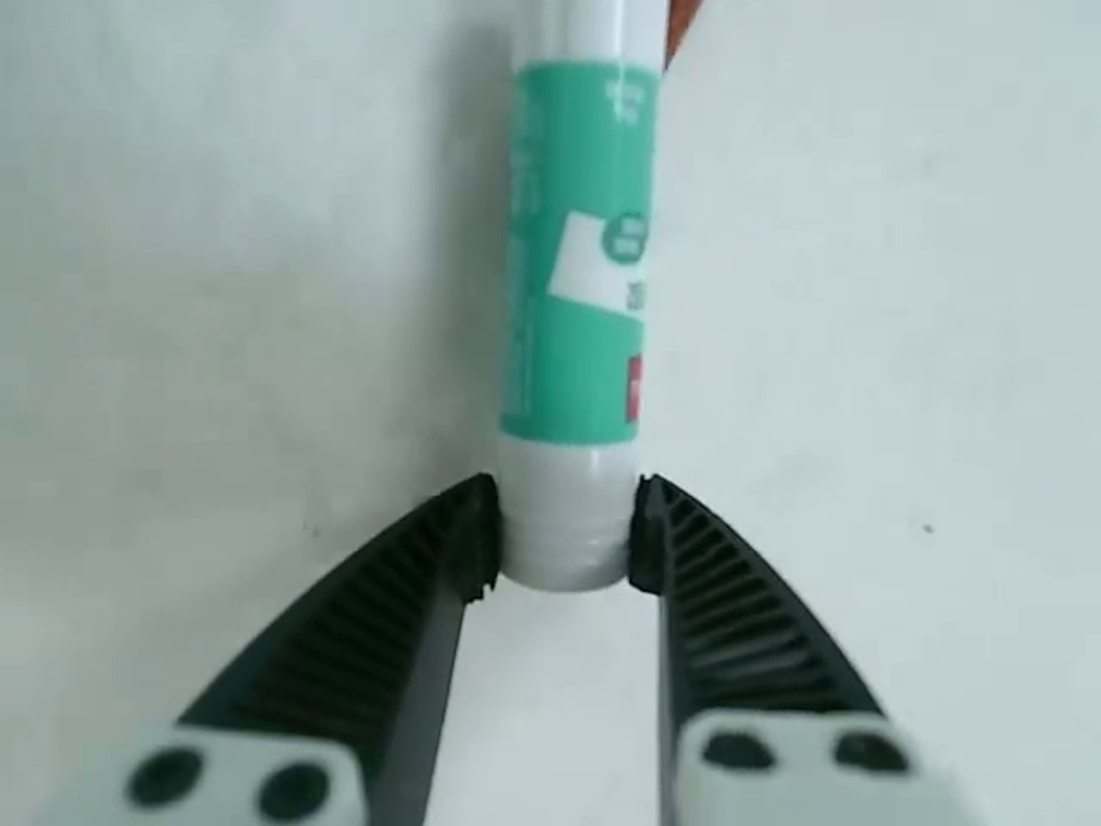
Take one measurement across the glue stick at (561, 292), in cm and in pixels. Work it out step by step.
Actual size ≈ 2.4 cm
Edge pixels: (505, 289), (644, 297)
Apparent size = sqrt((644 - 505)^2 + (297 - 289)^2) = 139 px
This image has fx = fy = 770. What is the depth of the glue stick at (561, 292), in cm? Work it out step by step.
Depth = focal length * actual size / apparent size = 770 * 2.4 / 139 = 13.3 cm
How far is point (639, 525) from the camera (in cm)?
13.1
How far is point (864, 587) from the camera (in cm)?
20.2
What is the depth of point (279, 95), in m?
0.136
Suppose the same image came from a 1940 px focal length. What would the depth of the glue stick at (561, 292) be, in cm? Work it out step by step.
Depth = focal length * actual size / apparent size = 1940 * 2.4 / 139 = 33.5 cm
